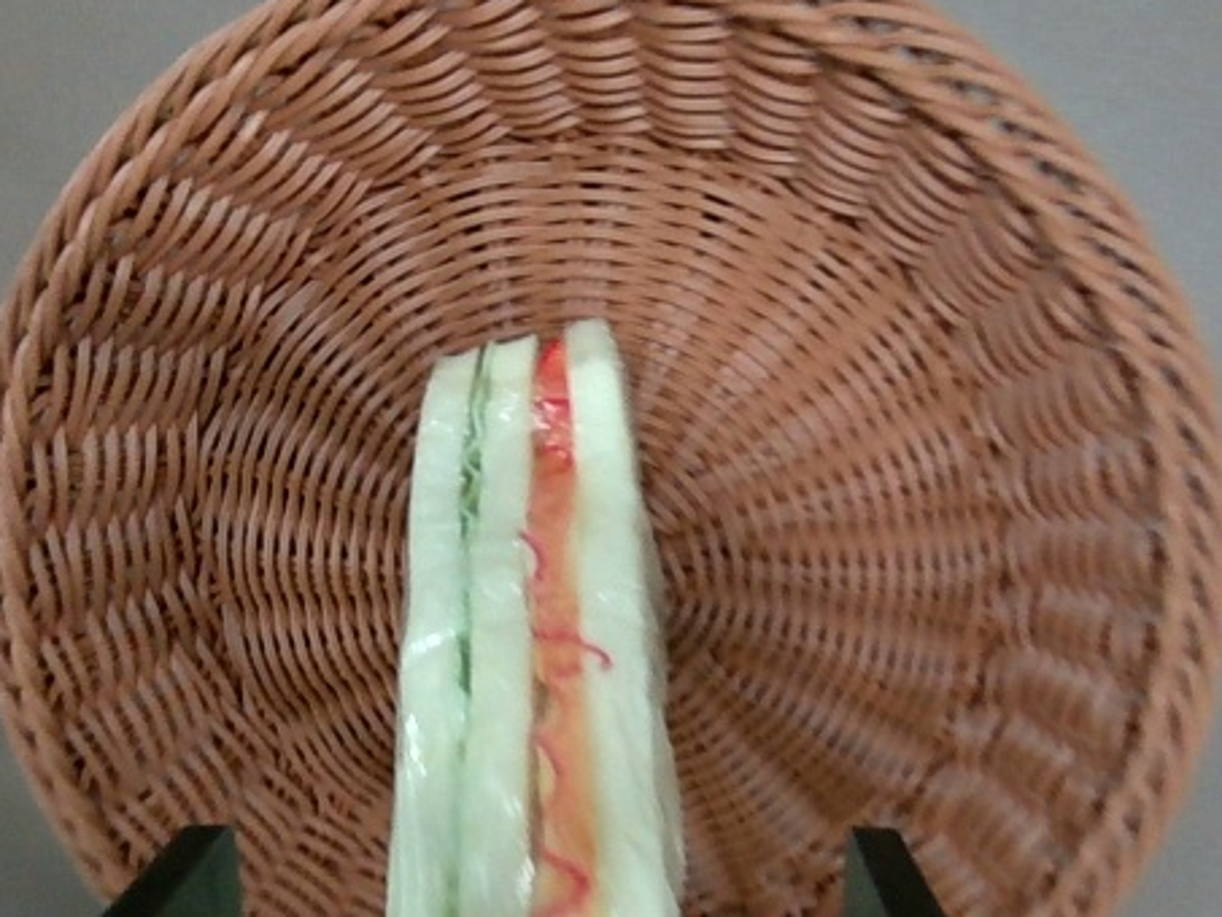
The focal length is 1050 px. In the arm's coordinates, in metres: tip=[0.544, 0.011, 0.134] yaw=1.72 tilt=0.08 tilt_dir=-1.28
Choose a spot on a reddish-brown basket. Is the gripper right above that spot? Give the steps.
Reddish-brown basket: at (972, 389)
Where the gripper would land: (575, 760)
Offset right in the image: about 0.092 m
Offset up in the image: about 0.062 m
Image right, in the arm's axes = (cos(yaw), sin(yaw)) = (cos(1.72), sin(1.72)) = (-0.149, 0.989)
Image up, in the arm's axes = (-sin(yaw), cos(yaw)) = (-0.989, -0.149)
Move = offset right * image right + offset up * image up = 0.092 * (-0.149, 0.989) + 0.062 * (-0.989, -0.149) = (-0.075, 0.082) m
New position = tip + move = (0.544, 0.011) + (-0.075, 0.082) = (0.469, 0.093) m
Distance to move = sqrt((-0.075)^2 + 0.082^2) = 0.111 m
Lined up (within 0.02 m)? 0.111 >= 0.02, so no
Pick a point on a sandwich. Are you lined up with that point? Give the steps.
Sandwich: at (527, 740)
Where the gripper would land: (575, 760)
Offset right in the image: about -0.010 m
Offset up in the image: about 0.002 m
Image right, in the arm's axes = (cos(yaw), sin(yaw)) = (cos(1.72), sin(1.72)) = (-0.149, 0.989)
Image up, in the arm's axes = (-sin(yaw), cos(yaw)) = (-0.989, -0.149)
Move = offset right * image right + offset up * image up = -0.010 * (-0.149, 0.989) + 0.002 * (-0.989, -0.149) = (0.000, -0.010) m
New position = tip + move = (0.544, 0.011) + (0.000, -0.010) = (0.544, 0.001) m
Distance to move = sqrt(0.000^2 + (-0.010)^2) = 0.010 m
Lined up (within 0.02 m)? 0.010 < 0.02, so yes
